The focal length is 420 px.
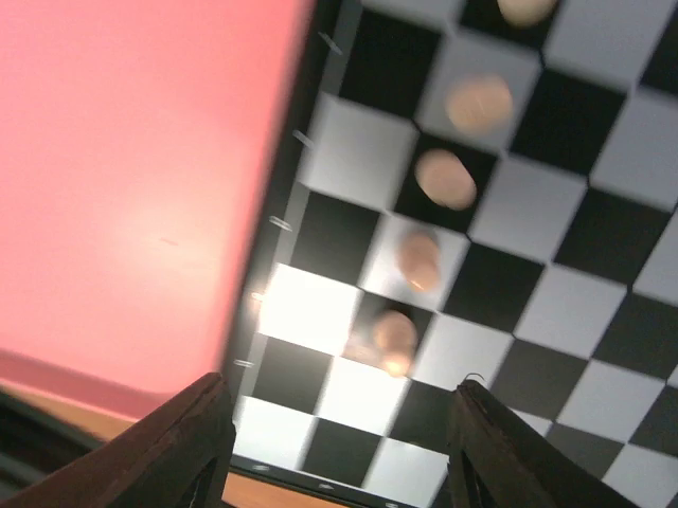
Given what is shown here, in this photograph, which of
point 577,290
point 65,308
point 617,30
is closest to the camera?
point 617,30

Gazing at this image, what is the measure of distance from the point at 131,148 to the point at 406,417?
15.8cm

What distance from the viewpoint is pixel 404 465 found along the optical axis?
0.606 feet

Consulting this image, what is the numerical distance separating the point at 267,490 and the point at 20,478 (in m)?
0.136

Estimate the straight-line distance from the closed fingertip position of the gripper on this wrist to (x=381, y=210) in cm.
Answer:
7.6

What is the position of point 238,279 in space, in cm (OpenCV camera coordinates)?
(-4.0, 1.1, 16.4)

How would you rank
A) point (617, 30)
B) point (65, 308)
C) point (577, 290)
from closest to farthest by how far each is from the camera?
1. point (617, 30)
2. point (577, 290)
3. point (65, 308)

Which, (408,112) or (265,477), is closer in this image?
(408,112)

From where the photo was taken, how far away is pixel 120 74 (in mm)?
156

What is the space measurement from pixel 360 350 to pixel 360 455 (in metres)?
0.053

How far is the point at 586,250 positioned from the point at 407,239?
0.214ft

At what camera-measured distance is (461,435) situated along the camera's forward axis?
84 millimetres

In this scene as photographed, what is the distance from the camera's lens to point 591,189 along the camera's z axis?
0.471 ft

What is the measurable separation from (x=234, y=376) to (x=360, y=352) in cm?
5.5

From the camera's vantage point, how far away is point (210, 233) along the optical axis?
17.2cm

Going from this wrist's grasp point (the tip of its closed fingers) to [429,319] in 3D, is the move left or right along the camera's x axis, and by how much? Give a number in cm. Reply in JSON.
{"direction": "right", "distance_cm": 3.4}

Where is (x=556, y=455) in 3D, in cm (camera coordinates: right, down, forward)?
(3.1, 2.9, 5.9)

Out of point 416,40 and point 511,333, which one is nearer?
point 416,40

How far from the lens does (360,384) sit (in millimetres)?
174

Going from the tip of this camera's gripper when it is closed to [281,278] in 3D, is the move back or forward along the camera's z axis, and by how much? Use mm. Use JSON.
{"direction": "forward", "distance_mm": 67}

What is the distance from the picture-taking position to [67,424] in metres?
0.214

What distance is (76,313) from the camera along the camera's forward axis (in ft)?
0.617

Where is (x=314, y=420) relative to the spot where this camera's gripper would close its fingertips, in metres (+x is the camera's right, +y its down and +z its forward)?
(-0.012, 0.039, 0.085)

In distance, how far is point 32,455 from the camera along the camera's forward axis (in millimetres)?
223

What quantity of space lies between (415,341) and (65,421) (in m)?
0.186

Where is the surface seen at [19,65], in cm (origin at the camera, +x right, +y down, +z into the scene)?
(-12.3, -7.2, 15.8)

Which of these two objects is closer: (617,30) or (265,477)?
(617,30)
